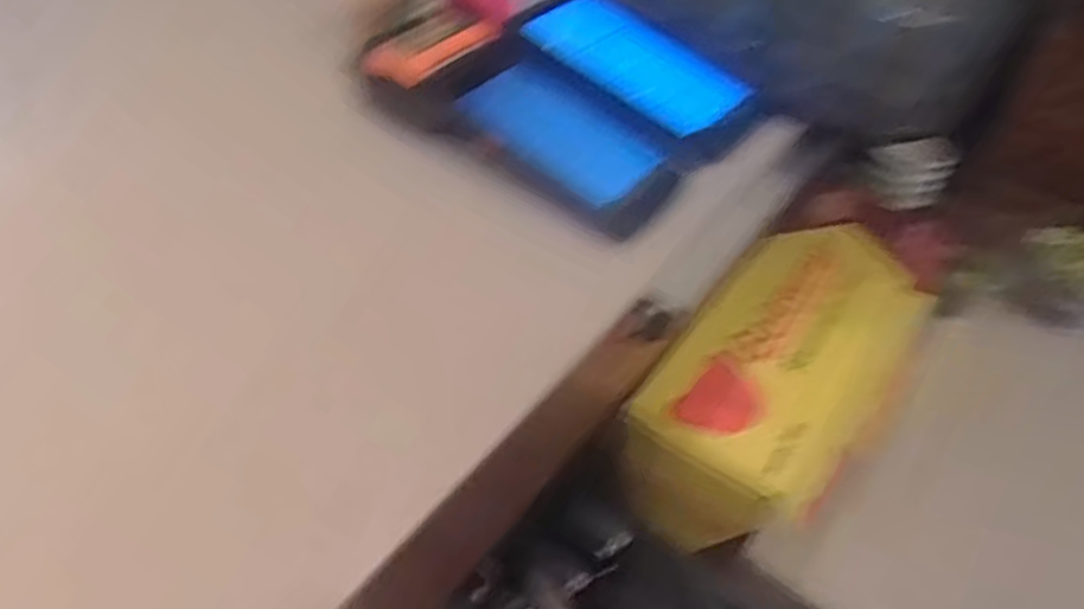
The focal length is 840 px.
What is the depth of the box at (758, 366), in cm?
65.9
